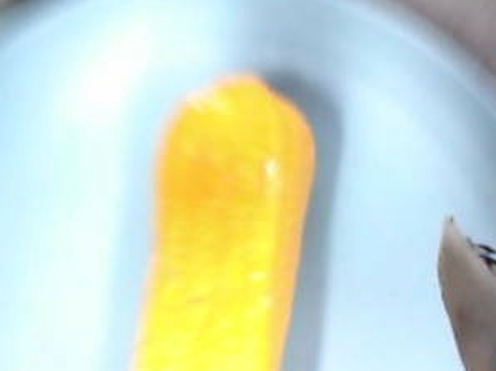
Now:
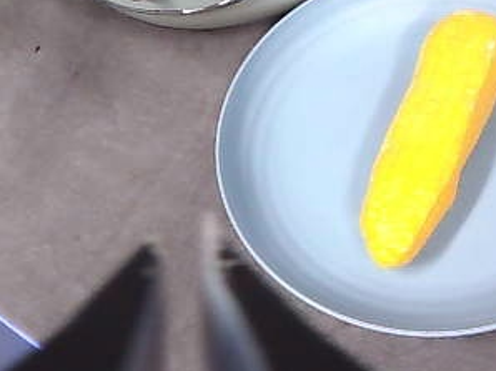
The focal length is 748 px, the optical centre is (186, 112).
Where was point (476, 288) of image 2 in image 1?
out of view
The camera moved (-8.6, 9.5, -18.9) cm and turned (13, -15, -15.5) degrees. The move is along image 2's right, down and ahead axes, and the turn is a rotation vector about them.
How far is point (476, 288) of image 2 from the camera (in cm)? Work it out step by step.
Match in image 1: out of view, so can't triangulate
Depth by eye ≈ 33.3 cm
